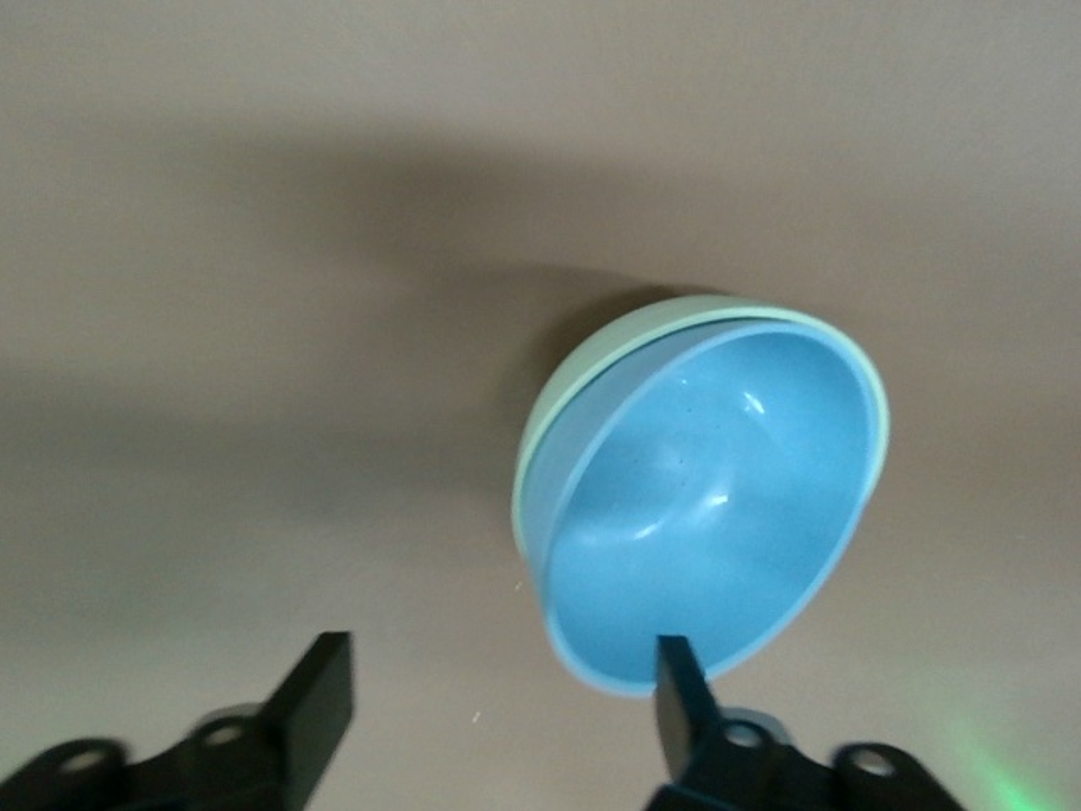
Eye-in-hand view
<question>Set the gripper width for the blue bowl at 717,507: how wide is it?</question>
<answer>approximately 12.3 cm</answer>
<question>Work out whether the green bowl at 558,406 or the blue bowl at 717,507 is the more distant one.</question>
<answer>the blue bowl</answer>
